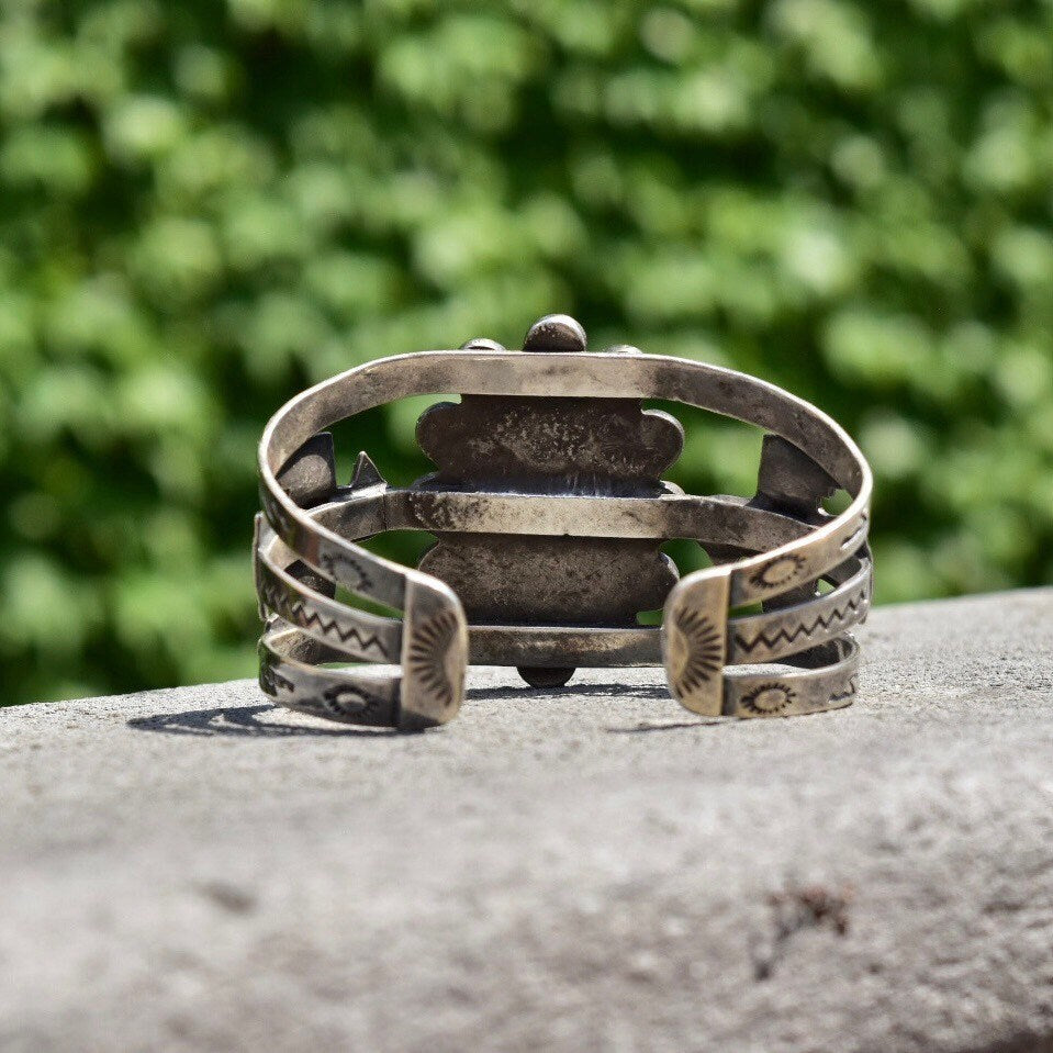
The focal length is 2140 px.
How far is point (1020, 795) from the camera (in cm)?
17.5
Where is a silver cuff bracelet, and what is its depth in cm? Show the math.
Pixel: (558, 539)
Opposite edges: (255, 539), (865, 539)
Size in the image = 865 − 255 = 610 px
True size ≈ 6.3 cm
Depth = focal length × true size ÷ size in the image = 2140 × 6.3 ÷ 610 = 22.1 cm
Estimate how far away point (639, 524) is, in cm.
22.2
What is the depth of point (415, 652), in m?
0.185
